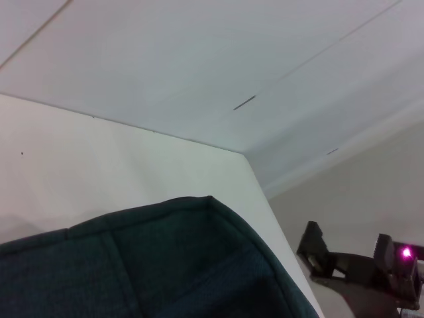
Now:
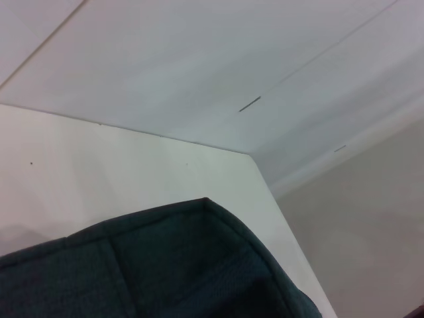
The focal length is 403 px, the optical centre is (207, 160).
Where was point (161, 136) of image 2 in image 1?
[155, 132]
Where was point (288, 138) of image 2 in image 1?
[281, 139]
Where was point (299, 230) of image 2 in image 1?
[289, 232]
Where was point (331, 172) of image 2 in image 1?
[323, 175]
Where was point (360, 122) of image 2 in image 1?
[352, 125]
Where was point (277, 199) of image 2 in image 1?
[269, 201]
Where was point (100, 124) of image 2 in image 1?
[93, 117]
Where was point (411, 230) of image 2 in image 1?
[400, 235]
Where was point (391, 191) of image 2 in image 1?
[381, 195]
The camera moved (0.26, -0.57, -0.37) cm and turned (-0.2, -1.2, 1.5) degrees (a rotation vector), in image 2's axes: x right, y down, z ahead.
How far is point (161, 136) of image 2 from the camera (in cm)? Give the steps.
Match in image 1: (155, 132)
Lens distortion: small
Corrected for the turn = (155, 132) rotated by (0.2, 1.2, -1.5) degrees = (163, 132)
Disparity in y = 132 - 136 = -4 px, too small to triangulate
Depth by eye: about 62.4 cm
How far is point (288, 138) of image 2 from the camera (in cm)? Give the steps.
Match in image 1: (281, 139)
Lens distortion: small
Corrected for the turn = (281, 139) rotated by (0.2, 1.2, -1.5) degrees = (289, 135)
Disparity in y = 135 - 138 = -3 px, too small to triangulate
Depth by eye: about 93.3 cm
